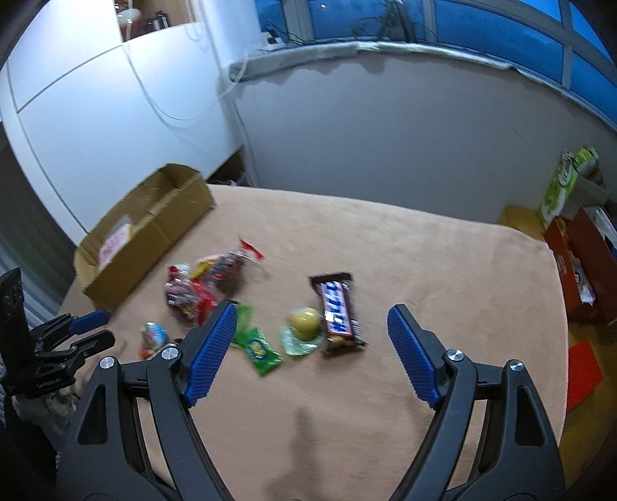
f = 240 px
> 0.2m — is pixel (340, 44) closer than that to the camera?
No
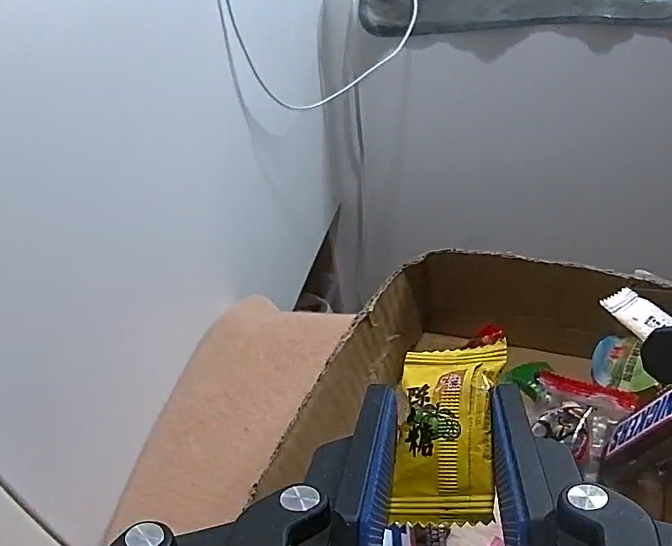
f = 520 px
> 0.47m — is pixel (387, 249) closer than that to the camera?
No
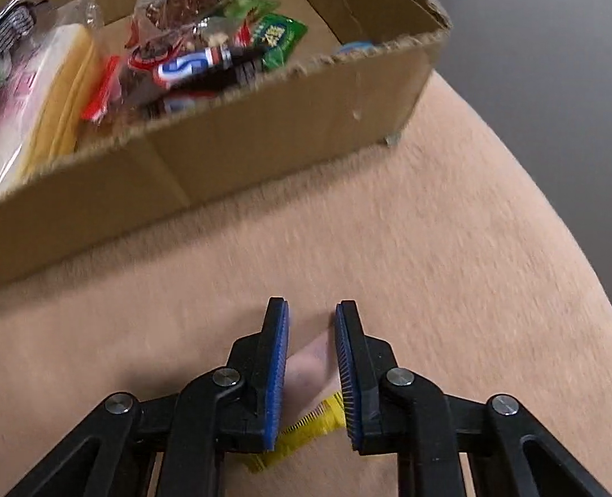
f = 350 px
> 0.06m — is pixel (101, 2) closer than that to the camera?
No
